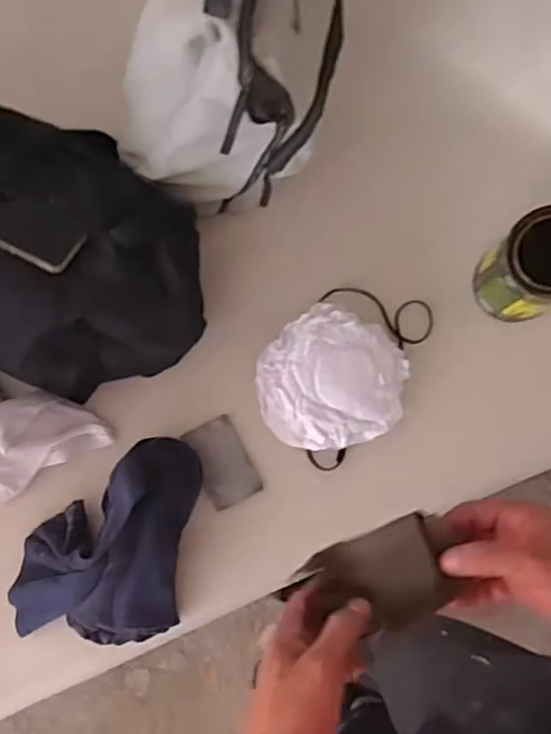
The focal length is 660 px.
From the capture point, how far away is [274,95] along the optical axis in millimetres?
694

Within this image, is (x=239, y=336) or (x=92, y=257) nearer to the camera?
(x=92, y=257)

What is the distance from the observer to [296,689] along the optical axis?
1.413 ft

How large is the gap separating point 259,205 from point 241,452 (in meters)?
0.331

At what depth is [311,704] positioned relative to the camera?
16.73 inches

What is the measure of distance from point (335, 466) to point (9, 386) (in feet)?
1.521

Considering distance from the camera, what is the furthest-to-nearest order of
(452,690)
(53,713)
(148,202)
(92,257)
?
(53,713) > (148,202) > (92,257) > (452,690)

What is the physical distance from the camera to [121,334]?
80.2 cm

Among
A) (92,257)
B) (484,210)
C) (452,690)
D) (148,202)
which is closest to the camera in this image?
(452,690)

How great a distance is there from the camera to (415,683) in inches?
25.80

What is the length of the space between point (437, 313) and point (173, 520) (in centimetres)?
45.2

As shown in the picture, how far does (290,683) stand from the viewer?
0.434m

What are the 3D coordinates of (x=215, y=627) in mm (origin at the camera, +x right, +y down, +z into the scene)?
(-124, 533, 1290)

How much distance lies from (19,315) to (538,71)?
698 millimetres

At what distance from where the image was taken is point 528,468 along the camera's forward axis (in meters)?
0.923

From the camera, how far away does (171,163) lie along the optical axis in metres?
0.847

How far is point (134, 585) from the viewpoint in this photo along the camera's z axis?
767 millimetres

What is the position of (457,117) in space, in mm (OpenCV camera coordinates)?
(222, -310, 961)

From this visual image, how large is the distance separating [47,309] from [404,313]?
47.7cm

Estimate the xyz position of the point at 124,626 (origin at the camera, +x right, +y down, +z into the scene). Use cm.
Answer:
(-18.9, 32.5, 77.5)

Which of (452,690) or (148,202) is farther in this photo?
(148,202)

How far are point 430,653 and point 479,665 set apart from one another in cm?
5.7

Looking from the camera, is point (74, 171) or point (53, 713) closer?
point (74, 171)
